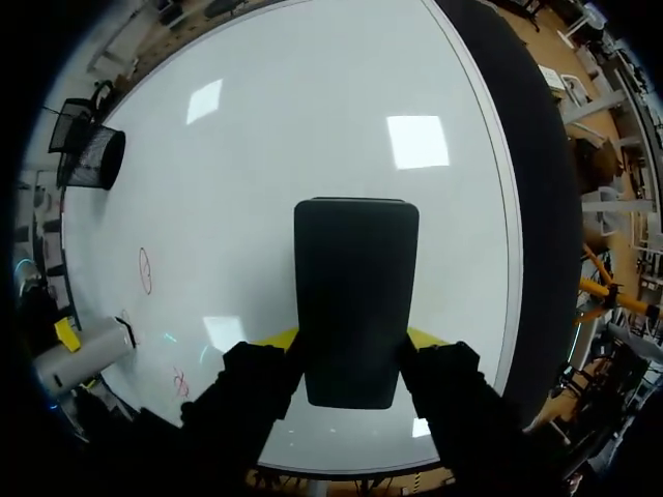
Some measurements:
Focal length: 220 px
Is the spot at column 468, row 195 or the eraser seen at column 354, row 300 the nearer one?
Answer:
The eraser seen at column 354, row 300 is closer.
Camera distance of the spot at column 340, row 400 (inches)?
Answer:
The depth is 4 inches.
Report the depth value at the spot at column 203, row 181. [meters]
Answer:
It's about 0.14 meters away.
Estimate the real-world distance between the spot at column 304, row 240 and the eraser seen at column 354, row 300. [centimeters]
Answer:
Close to 3 centimeters.
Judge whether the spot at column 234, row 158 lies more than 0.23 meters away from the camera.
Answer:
no
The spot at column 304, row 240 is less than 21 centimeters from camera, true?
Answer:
yes
